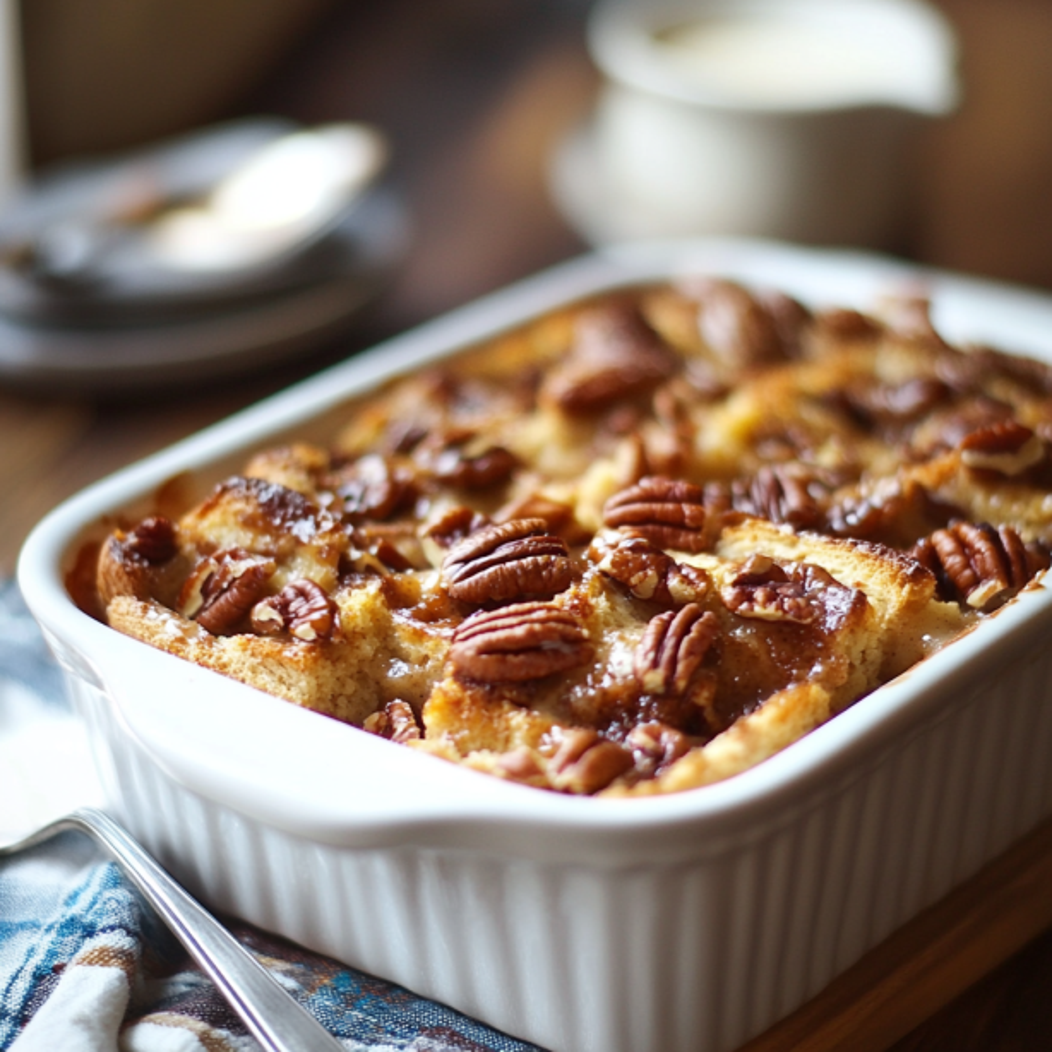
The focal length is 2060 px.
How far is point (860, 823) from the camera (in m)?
0.45
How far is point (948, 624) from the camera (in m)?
0.48
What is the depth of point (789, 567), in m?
0.49
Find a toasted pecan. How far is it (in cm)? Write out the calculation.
Location: (518, 643)
Opposite edges: (449, 650), (586, 636)
Size in the image = √((586 - 449)² + (650 - 636)²) = 138 px
True size ≈ 3.1 cm
Depth = focal length · true size / size in the image = 2060 · 3.1 / 138 = 46.3 cm
